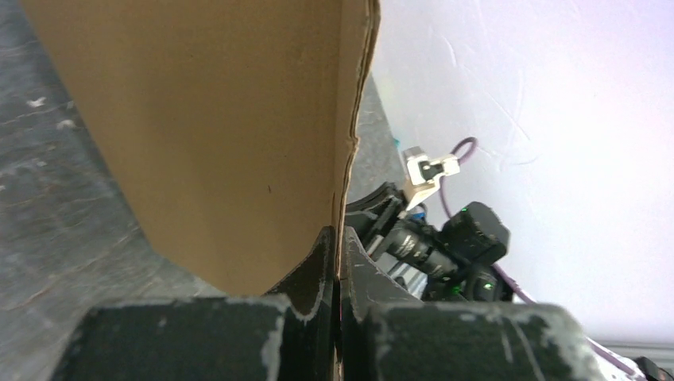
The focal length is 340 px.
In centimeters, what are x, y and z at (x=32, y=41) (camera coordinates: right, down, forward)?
(-26.0, -12.6, 28.7)

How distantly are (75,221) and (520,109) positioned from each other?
2.281 ft

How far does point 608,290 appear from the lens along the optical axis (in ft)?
2.128

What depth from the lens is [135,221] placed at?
1.045 ft

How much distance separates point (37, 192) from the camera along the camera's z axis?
26.8 centimetres

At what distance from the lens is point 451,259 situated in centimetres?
43.7

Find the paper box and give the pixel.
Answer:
[214,136]

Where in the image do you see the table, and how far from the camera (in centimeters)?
[47,199], 27.1 centimeters

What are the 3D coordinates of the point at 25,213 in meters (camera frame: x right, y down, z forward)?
(-0.242, 0.017, 0.259)

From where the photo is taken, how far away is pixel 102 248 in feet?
0.964

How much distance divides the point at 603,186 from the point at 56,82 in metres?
0.785

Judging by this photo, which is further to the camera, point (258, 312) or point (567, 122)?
point (567, 122)

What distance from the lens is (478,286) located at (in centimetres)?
42.8

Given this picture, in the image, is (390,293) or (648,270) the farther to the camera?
(648,270)

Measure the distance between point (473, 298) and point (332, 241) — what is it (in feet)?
1.186

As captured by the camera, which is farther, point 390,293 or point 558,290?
point 558,290

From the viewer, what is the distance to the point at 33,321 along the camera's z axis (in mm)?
251

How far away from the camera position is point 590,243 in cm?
64.4

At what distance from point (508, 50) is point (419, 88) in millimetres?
185
